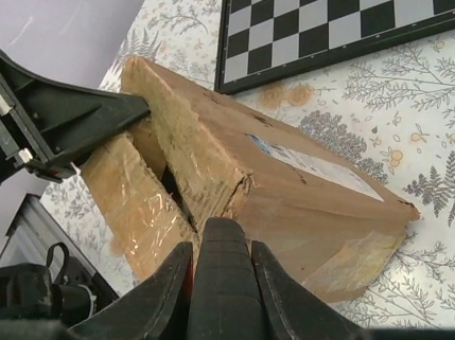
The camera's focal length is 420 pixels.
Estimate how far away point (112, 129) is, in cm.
30.8
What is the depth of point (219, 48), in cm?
56.0
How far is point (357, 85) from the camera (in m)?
0.447
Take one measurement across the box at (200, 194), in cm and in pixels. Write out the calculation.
True size: about 25.5 cm
Endpoints: (100, 149), (376, 274)
Apparent size = sqrt((376 - 100)^2 + (274 - 149)^2) = 303 px
